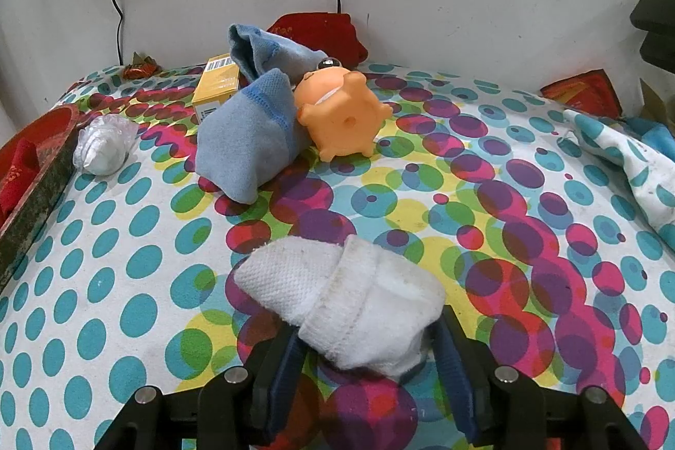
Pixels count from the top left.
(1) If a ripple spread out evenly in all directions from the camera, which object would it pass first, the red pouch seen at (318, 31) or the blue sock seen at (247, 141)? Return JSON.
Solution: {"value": "the blue sock"}
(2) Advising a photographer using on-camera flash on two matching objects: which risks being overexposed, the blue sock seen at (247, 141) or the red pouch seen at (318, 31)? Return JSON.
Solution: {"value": "the blue sock"}
